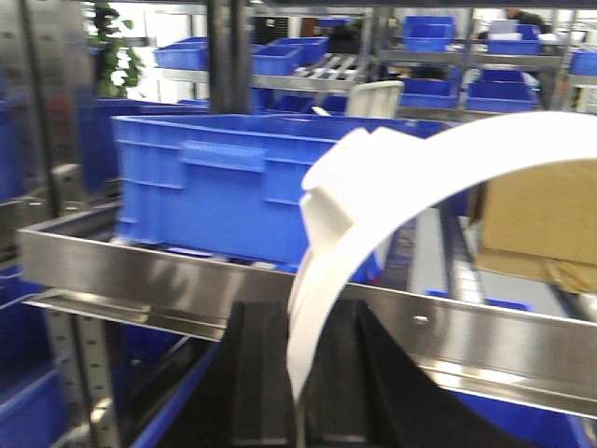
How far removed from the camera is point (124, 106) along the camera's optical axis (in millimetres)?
1056

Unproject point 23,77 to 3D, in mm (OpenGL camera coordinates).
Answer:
(-375, 184, -641)

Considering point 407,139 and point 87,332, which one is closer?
point 407,139

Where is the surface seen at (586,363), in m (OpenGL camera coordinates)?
(0.290, -0.153, -0.461)

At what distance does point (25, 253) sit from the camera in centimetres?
60.3

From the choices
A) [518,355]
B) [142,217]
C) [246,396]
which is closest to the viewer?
[246,396]

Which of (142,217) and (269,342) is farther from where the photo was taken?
(142,217)

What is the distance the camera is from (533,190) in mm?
629

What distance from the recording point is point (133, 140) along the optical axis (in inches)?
22.76

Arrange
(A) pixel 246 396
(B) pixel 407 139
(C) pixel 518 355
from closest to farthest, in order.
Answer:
(A) pixel 246 396
(B) pixel 407 139
(C) pixel 518 355

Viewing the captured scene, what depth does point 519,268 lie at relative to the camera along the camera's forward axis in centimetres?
67.2

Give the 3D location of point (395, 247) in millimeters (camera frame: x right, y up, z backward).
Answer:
(157, -59, -724)

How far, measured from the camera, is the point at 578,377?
468mm

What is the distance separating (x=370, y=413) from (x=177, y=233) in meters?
0.547

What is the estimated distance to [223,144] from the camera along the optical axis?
22.14 inches

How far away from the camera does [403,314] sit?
502 millimetres

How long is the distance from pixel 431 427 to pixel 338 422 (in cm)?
1.7

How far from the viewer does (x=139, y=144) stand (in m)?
0.581

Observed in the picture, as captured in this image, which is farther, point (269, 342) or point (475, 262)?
point (475, 262)

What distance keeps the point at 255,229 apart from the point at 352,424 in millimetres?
485

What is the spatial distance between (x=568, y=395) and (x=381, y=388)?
50.6 centimetres
